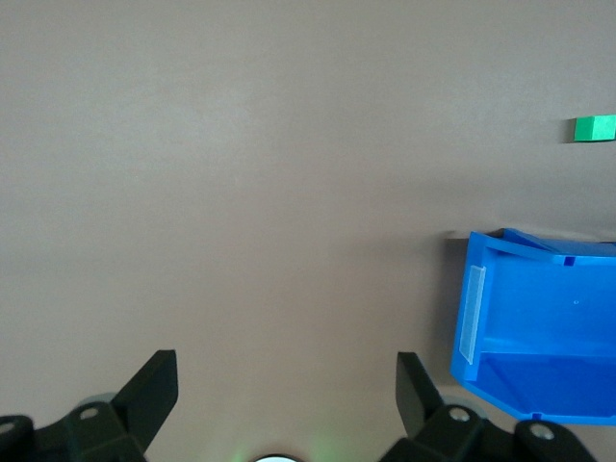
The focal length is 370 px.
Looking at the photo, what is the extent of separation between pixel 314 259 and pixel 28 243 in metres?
0.47

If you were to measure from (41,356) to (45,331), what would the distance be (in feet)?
0.17

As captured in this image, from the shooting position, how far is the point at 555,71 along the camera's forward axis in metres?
0.54

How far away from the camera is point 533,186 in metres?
0.57

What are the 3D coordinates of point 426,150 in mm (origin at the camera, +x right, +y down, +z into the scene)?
(176, -128, 565)

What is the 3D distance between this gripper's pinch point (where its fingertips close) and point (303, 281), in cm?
45.1

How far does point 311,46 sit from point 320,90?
6.2cm

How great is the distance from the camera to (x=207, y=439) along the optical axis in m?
0.69

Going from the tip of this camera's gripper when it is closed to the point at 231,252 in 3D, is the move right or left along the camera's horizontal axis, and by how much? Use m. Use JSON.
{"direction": "left", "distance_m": 0.119}

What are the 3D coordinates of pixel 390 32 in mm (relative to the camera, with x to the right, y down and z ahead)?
(114, -290, 530)

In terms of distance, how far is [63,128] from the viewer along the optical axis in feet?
1.87

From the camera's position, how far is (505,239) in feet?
1.89

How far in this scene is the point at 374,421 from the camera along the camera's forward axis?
2.197ft

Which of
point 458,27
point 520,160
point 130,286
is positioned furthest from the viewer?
point 130,286

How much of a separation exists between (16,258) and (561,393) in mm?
887

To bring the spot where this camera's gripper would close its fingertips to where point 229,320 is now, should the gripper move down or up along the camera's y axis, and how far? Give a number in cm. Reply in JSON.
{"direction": "down", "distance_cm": 8.4}

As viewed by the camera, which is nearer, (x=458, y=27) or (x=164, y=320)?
(x=458, y=27)

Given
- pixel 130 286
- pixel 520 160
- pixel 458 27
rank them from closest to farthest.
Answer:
1. pixel 458 27
2. pixel 520 160
3. pixel 130 286

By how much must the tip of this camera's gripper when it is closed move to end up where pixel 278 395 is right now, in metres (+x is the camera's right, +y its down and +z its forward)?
(-0.047, 0.223, 0.497)

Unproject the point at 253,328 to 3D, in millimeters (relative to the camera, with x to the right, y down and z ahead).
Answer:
(-98, 159, 635)

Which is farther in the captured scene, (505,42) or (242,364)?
(242,364)

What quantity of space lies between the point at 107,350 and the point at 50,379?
12.6 cm

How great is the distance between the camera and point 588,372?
591 millimetres

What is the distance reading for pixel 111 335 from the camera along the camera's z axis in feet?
2.12

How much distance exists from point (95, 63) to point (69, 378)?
54.0 centimetres

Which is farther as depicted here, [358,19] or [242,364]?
[242,364]

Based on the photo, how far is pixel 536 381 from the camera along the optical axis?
0.57 meters
